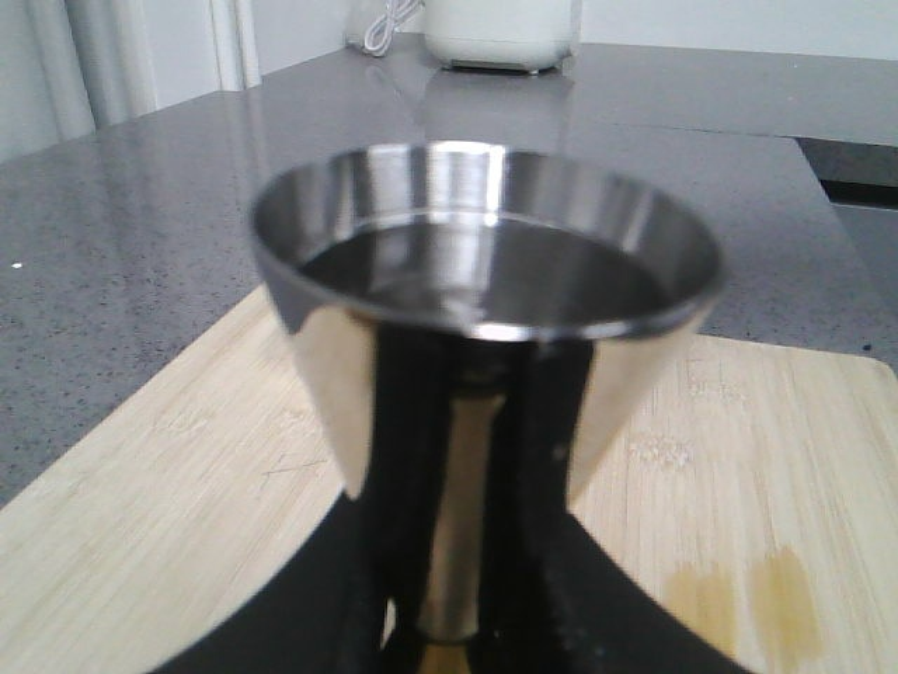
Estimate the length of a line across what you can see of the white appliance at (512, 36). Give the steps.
True size ≈ 20.9 cm
Edges: (425, 36), (578, 36)
Size in the image = 578 - 425 = 153 px
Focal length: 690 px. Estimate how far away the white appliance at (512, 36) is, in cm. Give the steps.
Distance = focal length * true size / size in the image = 690 * 20.9 / 153 = 94.3 cm
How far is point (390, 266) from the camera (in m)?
0.111
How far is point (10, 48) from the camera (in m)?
0.557
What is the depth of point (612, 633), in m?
0.064
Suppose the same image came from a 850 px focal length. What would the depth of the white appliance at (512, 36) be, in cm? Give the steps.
Distance = focal length * true size / size in the image = 850 * 20.9 / 153 = 116.1 cm
